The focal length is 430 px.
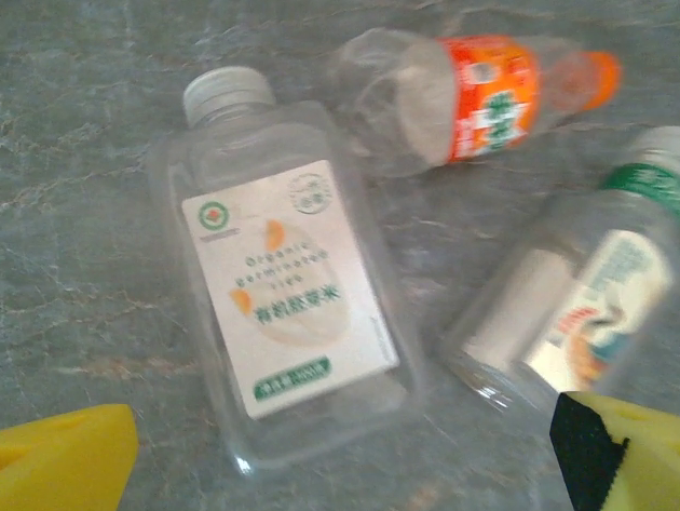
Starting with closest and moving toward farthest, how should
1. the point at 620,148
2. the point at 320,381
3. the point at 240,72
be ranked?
the point at 320,381, the point at 240,72, the point at 620,148

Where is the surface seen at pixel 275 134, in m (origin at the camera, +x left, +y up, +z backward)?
(0.026, 0.049, -0.172)

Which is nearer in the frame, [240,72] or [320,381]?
[320,381]

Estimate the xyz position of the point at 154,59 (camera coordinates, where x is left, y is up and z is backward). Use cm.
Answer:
(9.7, 10.3, -22.1)

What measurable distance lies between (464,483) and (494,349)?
0.092m

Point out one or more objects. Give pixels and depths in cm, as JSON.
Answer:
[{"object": "white label", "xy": [284, 285], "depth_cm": 16.4}]

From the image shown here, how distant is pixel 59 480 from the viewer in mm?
71

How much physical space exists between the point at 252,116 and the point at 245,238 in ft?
0.167

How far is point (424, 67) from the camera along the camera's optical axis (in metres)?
0.175

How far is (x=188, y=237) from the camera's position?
161 millimetres

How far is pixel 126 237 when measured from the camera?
20.8 cm

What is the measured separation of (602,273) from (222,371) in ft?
0.512

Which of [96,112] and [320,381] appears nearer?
[320,381]

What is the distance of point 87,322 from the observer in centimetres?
20.0

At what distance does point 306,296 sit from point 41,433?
9.9 cm

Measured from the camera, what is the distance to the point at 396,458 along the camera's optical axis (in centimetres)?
21.2

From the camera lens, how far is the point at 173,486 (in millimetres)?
196

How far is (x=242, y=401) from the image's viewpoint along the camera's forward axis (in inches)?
6.11
